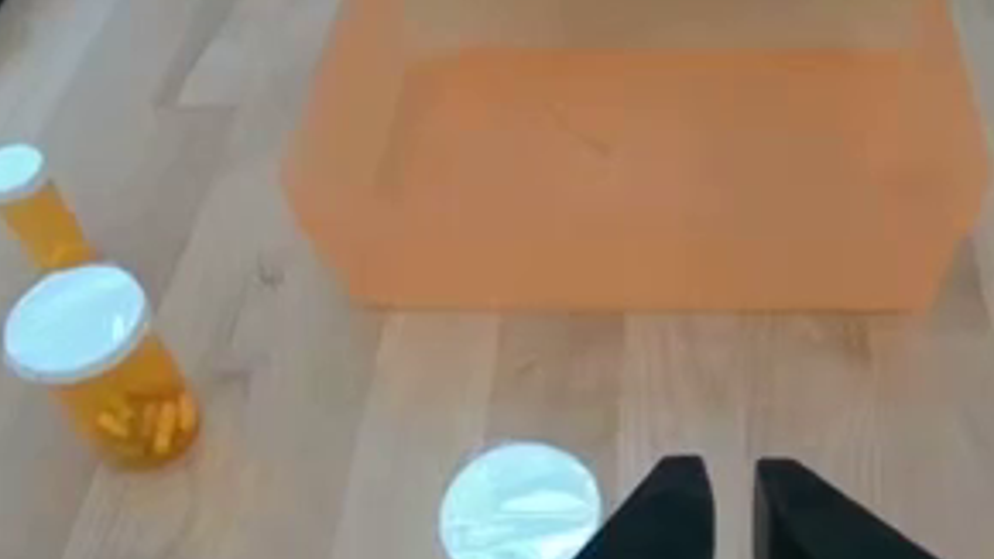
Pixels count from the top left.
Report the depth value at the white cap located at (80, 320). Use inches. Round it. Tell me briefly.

About 14in from the camera.

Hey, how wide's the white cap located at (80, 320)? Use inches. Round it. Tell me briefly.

2in wide.

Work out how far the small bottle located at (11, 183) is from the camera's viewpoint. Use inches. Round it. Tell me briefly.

Depth: 16in.

